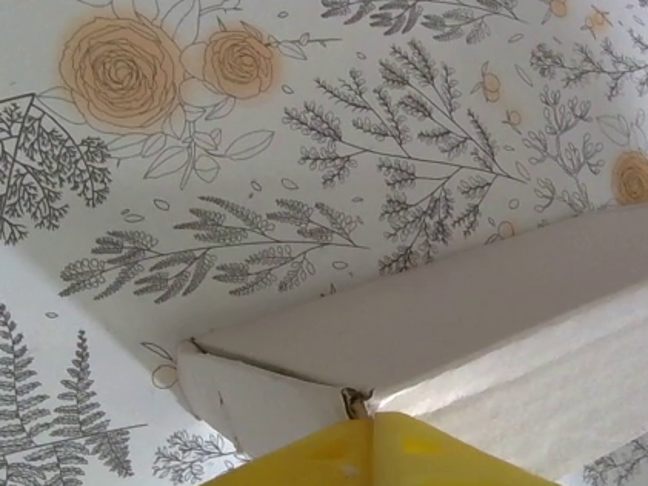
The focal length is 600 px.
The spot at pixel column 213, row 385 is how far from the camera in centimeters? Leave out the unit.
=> 17.6
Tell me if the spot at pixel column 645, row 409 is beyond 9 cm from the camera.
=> Yes
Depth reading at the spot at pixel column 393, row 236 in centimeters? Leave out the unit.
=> 24.7
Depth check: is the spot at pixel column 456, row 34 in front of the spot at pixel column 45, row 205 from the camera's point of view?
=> No
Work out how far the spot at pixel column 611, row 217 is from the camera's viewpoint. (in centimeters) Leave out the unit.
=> 25.4
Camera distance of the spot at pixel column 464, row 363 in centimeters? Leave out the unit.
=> 11.6
